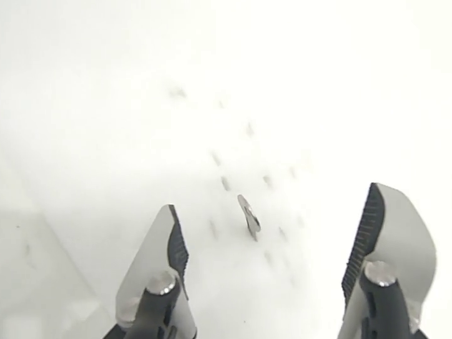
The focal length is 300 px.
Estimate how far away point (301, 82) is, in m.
0.18
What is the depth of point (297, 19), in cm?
17.8
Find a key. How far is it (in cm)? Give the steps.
Position in the image: (250, 215)
Edges: (242, 195), (257, 236)
Apparent size = √((257 - 242)² + (236 - 195)²) = 44 px
Physical size ≈ 2.3 cm
Distance from the camera = focal length × physical size / apparent size = 300 × 2.3 / 44 = 15.7 cm
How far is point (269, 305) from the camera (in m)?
0.16
